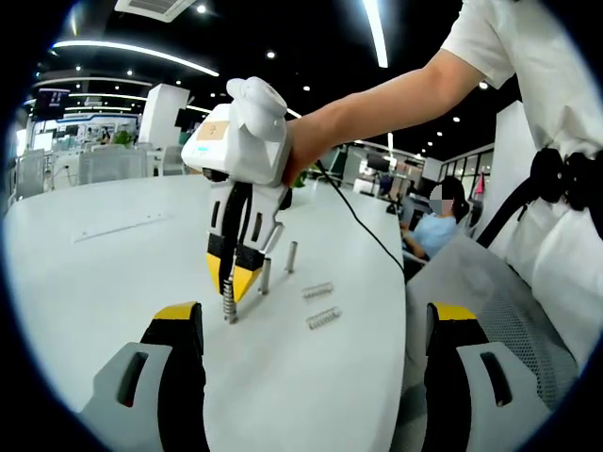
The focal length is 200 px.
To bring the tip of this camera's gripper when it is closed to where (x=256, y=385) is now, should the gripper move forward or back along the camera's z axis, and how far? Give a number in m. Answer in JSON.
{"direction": "forward", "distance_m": 0.022}

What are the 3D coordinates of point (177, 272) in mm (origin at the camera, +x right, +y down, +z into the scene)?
(-209, 81, 257)

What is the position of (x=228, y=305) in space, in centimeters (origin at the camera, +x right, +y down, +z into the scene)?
(-9.1, 9.4, 19.6)

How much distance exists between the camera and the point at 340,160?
2.124 m

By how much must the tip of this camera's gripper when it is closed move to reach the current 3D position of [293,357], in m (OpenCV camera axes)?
(-0.022, 0.091, 0.067)

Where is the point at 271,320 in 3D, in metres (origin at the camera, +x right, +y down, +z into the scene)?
(-0.049, 0.128, 0.231)

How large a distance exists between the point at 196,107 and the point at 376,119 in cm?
658.0

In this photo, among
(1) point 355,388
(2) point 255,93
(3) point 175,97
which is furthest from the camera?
(3) point 175,97

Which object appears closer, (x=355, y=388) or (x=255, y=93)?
(x=255, y=93)

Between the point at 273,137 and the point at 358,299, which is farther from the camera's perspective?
the point at 358,299

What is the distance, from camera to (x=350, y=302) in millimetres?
300

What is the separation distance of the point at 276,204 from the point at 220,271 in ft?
0.311

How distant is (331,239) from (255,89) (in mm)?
485

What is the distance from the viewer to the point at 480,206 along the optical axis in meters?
1.942

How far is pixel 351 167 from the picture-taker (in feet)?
17.023

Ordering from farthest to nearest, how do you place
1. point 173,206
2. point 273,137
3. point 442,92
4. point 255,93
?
point 173,206, point 442,92, point 273,137, point 255,93

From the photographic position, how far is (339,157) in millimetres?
2091

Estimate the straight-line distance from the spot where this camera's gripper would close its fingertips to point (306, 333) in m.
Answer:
0.134

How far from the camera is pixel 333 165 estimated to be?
208.9cm

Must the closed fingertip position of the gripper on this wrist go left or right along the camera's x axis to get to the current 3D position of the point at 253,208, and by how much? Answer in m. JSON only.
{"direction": "left", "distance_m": 0.053}

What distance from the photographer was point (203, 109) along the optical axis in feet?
15.788

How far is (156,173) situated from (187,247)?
285.2cm

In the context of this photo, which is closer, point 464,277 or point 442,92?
point 442,92

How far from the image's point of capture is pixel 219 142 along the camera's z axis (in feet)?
0.352

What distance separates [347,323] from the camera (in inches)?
9.92

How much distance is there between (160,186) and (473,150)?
615.9 centimetres

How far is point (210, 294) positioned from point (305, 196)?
0.890m
